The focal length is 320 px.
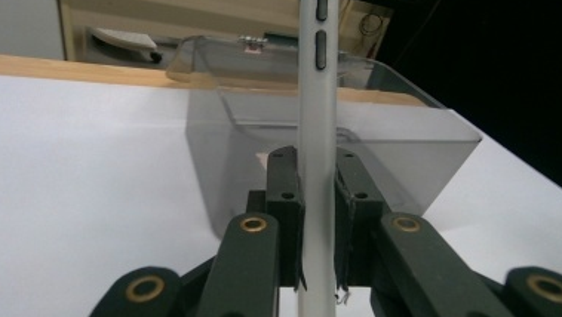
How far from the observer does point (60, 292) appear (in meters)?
0.180

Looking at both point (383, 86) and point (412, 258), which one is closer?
point (412, 258)

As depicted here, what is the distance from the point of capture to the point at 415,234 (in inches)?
2.71

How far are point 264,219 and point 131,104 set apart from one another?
1.074 feet

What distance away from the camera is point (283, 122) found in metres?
0.409

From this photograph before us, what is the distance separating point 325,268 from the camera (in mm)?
89

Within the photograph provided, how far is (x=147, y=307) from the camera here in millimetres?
52

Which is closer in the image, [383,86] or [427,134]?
[427,134]

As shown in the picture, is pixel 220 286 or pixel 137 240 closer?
pixel 220 286

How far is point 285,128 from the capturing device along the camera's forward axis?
398 millimetres

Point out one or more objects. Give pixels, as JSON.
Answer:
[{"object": "phone", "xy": [316, 162]}]

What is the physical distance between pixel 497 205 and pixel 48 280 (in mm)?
451

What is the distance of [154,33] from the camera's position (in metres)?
1.339

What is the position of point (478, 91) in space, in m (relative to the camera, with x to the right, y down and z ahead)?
(0.818, -0.280, 1.331)

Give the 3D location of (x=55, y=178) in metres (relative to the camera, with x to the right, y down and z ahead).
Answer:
(-0.173, 0.015, 0.242)

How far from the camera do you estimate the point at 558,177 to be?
1079mm

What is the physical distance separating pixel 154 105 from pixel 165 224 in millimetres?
174

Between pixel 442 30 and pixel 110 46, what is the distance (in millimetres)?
1754
